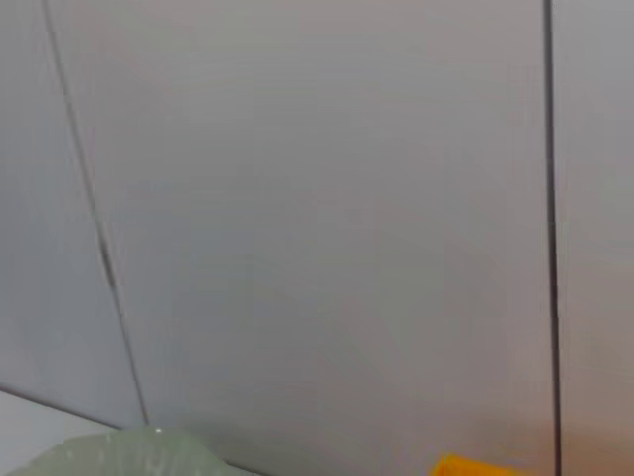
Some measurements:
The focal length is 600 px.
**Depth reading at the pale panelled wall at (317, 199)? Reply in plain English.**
Along the camera's viewing axis, the pale panelled wall at (317, 199) is 413 mm out.

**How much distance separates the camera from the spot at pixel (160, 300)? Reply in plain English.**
Seen from the camera, the spot at pixel (160, 300) lies at a depth of 541 mm.

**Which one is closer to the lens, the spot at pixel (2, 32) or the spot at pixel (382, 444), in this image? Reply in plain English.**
Comparing how far the spot at pixel (2, 32) and the spot at pixel (382, 444) are from the camera, the nearer is the spot at pixel (382, 444).

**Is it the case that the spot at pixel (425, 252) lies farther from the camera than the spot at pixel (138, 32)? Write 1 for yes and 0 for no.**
0

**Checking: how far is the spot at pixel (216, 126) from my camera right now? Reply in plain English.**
The distance between the camera and the spot at pixel (216, 126) comes out to 439 mm.

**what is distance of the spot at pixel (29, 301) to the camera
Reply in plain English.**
The distance from the camera to the spot at pixel (29, 301) is 672 mm.

